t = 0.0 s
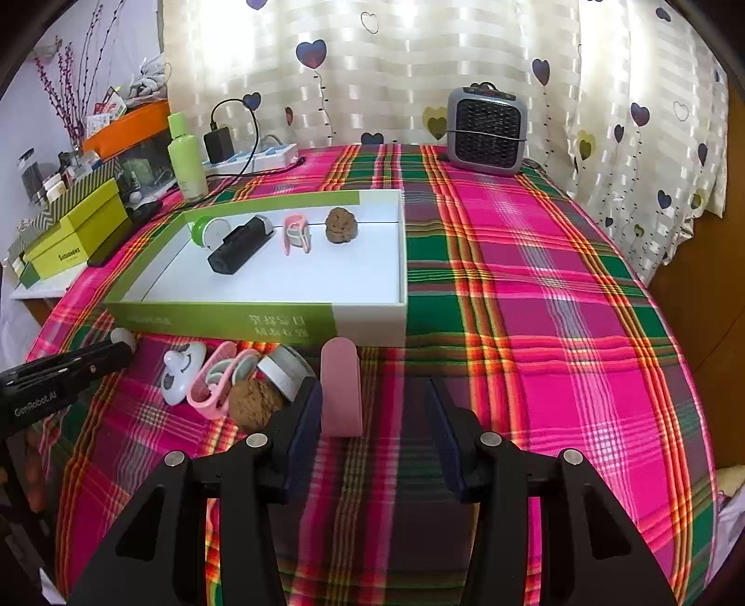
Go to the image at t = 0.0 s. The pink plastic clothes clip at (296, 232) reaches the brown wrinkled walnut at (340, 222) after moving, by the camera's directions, 3.9 cm to the right, 0.5 cm up and 0.9 cm back.
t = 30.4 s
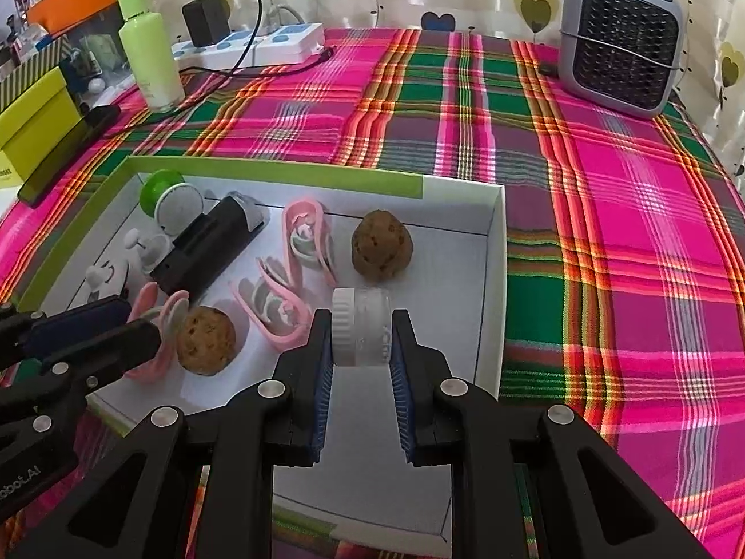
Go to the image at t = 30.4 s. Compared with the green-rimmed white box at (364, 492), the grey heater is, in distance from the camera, farther.
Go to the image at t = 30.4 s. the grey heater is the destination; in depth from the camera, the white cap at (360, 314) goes farther
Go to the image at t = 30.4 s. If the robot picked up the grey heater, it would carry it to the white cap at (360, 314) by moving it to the left in the frame.
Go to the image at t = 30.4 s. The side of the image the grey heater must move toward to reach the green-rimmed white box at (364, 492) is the left.
